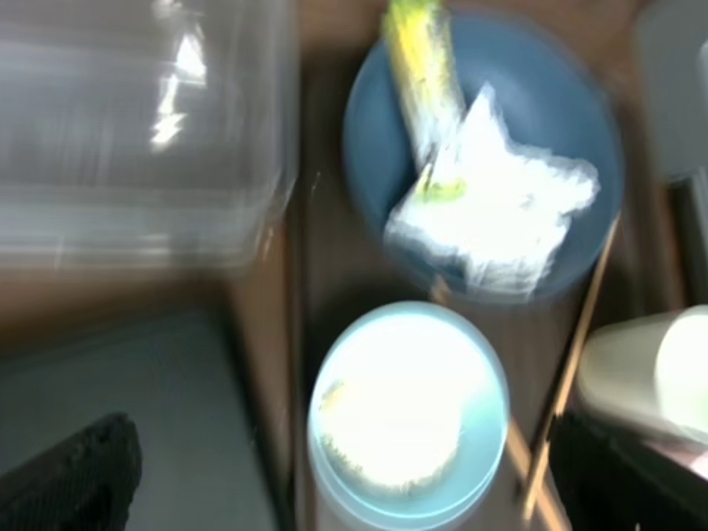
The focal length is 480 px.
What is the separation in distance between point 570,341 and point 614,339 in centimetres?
3.9

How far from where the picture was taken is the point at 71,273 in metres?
0.279

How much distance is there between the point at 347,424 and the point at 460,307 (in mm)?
115

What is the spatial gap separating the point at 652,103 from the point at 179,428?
17.91 inches

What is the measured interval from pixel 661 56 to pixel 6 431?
1.801 ft

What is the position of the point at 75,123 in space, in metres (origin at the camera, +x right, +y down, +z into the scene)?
(-0.174, -0.089, 0.293)

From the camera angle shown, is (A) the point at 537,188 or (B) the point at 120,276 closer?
(B) the point at 120,276

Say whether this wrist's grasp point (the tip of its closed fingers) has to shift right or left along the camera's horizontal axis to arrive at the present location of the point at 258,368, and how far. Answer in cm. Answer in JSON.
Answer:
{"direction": "left", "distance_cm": 5.7}

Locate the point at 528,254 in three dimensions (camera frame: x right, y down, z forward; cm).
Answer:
(11.9, -0.8, 32.9)

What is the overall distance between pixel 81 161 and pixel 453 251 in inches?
9.54

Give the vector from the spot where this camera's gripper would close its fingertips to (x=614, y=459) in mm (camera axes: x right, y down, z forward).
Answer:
(43, -4, -22)

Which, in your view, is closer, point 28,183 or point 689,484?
point 689,484

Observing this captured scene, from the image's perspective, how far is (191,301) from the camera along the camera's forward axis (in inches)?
11.60

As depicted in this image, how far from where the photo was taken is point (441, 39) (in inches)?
12.21

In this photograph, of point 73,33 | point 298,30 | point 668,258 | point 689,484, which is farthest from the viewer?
point 668,258

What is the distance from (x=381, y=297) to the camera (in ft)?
1.078

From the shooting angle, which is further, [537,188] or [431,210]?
[537,188]

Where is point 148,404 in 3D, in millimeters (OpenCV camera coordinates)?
(-121, 82, 277)

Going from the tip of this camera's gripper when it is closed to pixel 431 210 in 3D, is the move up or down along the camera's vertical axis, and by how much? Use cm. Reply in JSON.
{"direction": "up", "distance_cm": 7.0}

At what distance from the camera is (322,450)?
10.77 inches

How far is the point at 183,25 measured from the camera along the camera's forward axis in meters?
0.325

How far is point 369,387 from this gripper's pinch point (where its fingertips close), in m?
0.214

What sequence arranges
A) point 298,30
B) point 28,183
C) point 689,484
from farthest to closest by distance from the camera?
point 298,30 > point 28,183 > point 689,484

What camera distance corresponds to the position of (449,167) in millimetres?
308

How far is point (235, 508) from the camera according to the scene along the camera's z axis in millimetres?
281

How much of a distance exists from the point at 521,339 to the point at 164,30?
1.087ft

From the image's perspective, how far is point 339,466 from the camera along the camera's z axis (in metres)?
0.282
